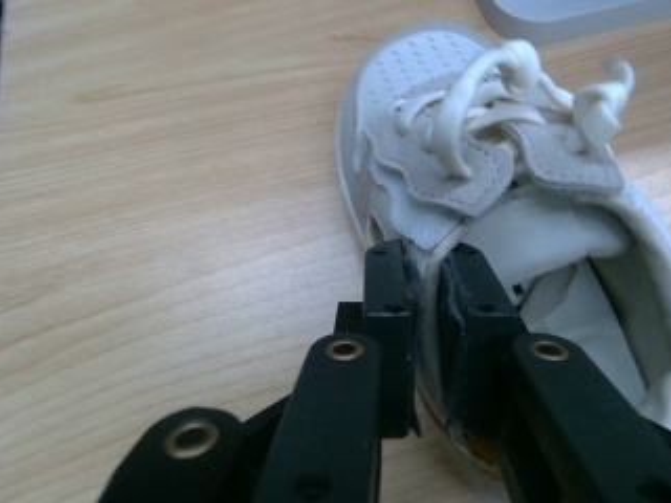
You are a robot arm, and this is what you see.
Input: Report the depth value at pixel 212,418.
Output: Looks like 6.3 cm.
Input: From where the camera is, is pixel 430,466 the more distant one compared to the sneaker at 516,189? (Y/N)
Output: Y
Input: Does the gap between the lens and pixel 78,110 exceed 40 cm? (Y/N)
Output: N
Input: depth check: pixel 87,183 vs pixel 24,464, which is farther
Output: Pixel 87,183 is more distant.
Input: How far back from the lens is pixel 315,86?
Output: Estimated at 19.9 cm.
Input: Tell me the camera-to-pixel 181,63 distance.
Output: The depth is 21.3 cm.
